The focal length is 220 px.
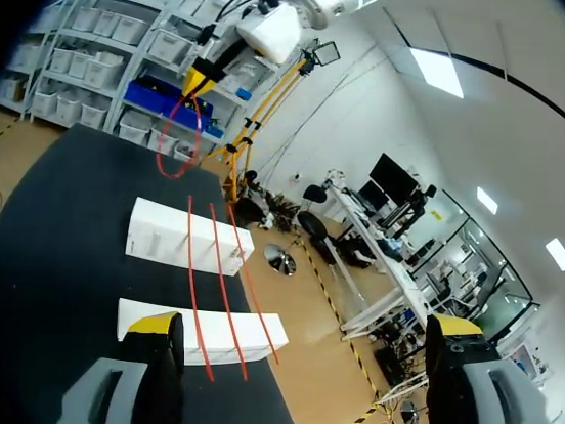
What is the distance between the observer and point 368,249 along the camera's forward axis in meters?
3.154

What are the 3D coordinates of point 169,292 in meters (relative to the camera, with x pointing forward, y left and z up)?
(0.379, 0.237, -0.159)

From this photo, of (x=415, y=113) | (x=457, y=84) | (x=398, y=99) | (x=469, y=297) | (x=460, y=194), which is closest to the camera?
(x=457, y=84)

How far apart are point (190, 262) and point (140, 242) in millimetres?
129

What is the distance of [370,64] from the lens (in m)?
2.177

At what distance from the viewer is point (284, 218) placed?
9.178 feet

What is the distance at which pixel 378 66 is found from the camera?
87.25 inches

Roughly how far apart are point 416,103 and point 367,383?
3.916 metres

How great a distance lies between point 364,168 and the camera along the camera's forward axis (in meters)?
3.381

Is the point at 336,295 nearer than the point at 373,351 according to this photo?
No

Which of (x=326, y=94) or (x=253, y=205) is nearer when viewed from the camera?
(x=253, y=205)

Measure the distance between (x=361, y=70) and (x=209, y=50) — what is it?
110.08 inches

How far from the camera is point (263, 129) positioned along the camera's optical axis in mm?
2437

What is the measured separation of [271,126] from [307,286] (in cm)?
183.8

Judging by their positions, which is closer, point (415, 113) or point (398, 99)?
point (398, 99)

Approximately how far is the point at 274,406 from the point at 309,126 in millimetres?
2750

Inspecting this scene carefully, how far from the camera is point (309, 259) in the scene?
245.0 cm

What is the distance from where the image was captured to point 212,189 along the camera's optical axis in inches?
30.07

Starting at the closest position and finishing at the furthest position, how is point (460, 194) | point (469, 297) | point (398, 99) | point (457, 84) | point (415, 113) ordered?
point (457, 84) → point (469, 297) → point (398, 99) → point (415, 113) → point (460, 194)

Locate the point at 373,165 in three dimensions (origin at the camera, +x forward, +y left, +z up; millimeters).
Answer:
(3403, -1528, 815)

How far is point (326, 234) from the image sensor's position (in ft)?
6.127

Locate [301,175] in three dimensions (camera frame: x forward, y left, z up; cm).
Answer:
(308.2, -26.8, 52.5)

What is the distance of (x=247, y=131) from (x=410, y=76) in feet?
7.746
